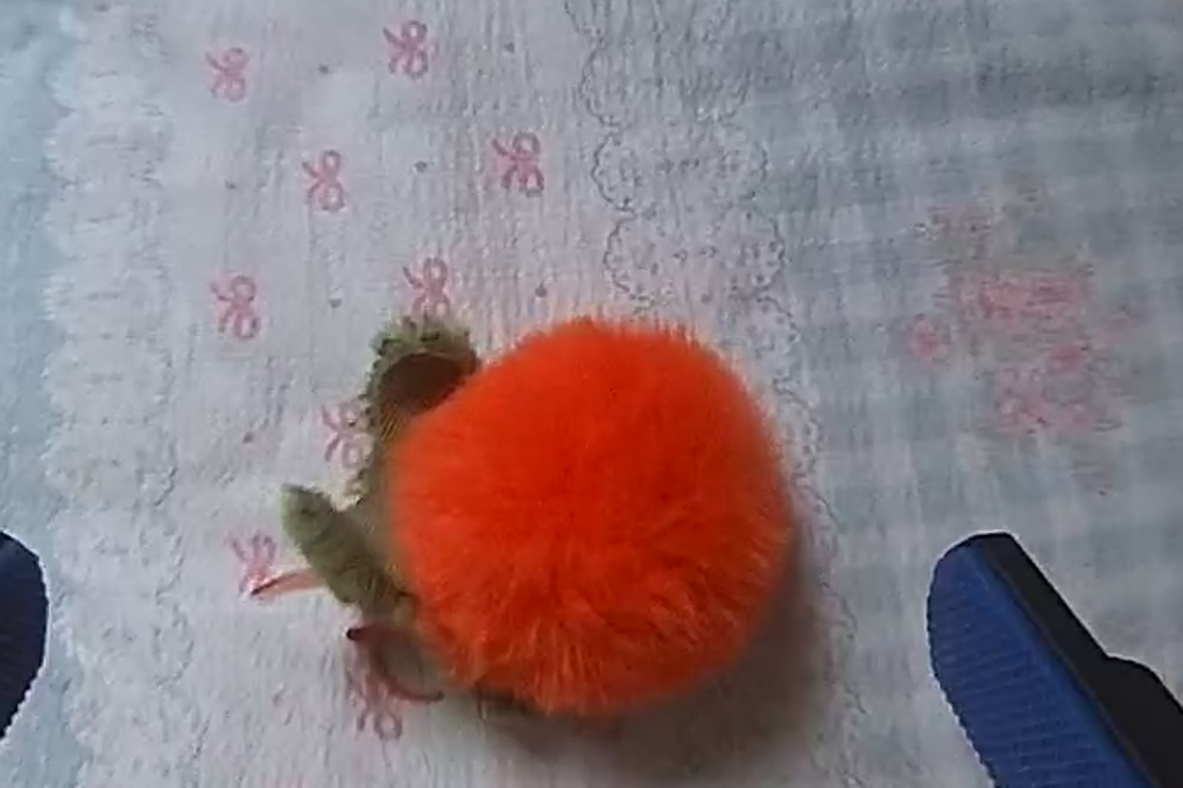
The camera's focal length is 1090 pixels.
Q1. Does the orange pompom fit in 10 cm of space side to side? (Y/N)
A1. Y

